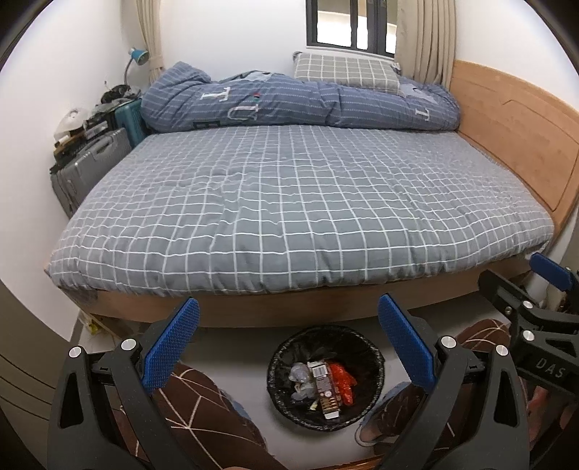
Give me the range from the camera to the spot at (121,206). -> ~483 millimetres
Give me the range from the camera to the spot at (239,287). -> ~389 millimetres
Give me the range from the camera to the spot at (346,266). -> ~388 millimetres
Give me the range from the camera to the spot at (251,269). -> ~383 millimetres
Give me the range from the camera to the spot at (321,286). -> ~403 millimetres
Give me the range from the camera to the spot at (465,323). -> ~720 millimetres
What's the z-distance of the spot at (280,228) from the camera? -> ~424 millimetres
